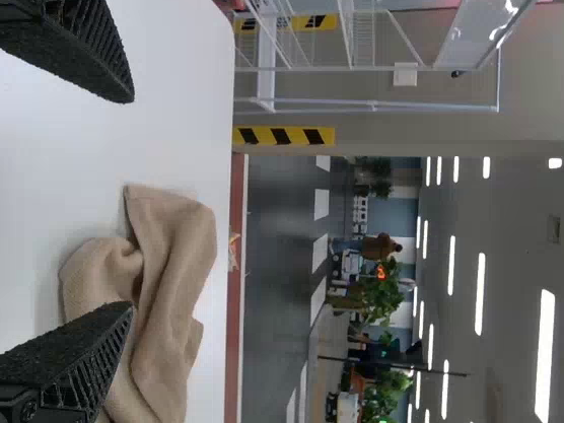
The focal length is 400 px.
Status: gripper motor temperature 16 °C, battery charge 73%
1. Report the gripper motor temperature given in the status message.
16 °C
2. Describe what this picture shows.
A crumpled beige cloth lies on a white table between two black ribbed gripper fingers, with a large room containing plants, a metal rack and bright ceiling lights in the background, all seen turned sideways.
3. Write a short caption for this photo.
Gripper over a beige cloth on a white table
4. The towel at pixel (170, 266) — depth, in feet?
1.3 ft.
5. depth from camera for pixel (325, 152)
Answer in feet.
8.6 ft.
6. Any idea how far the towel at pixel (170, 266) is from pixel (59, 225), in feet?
0.4 ft.
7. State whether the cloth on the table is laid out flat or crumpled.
Crumpled
